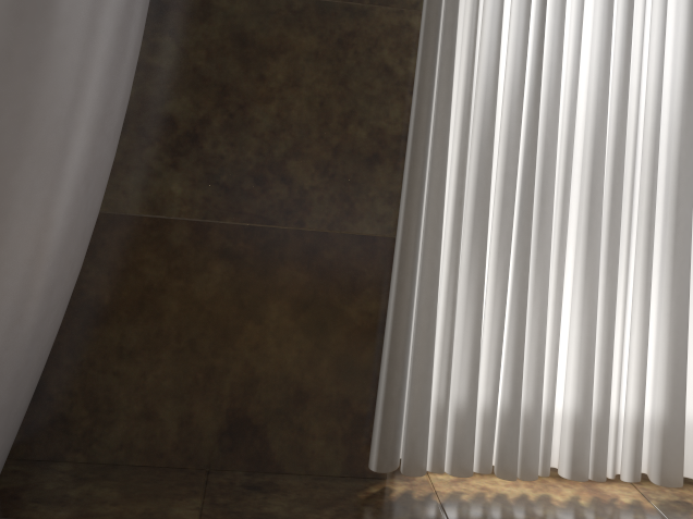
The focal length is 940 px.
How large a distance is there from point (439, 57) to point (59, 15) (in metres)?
0.60

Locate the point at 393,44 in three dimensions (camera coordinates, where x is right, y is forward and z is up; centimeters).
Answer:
(7, 146, 33)

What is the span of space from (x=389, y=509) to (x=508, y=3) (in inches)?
29.9

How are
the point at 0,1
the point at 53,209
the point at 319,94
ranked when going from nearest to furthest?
the point at 0,1 → the point at 53,209 → the point at 319,94

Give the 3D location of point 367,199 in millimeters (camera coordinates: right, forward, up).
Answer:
(33, 1495, 91)

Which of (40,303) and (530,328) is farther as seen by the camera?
(530,328)

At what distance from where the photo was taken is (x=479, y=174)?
1.45 metres

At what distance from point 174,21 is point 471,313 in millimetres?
632

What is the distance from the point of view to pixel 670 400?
1.51m

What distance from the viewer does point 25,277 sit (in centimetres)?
114

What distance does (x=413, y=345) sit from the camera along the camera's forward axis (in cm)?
147

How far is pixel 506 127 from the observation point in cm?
145

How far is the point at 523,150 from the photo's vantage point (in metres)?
1.48

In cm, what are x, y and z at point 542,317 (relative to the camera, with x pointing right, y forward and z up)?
(30, 149, -8)

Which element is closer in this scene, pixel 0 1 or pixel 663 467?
pixel 0 1

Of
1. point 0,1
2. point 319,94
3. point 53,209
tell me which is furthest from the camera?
point 319,94

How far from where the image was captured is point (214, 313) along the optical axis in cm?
150

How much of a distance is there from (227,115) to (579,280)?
1.96 ft

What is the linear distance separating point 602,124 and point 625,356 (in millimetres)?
367

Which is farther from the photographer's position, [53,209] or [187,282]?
[187,282]

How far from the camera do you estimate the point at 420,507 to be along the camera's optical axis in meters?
1.46

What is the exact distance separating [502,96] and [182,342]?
608mm

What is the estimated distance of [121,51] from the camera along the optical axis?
1.16 metres
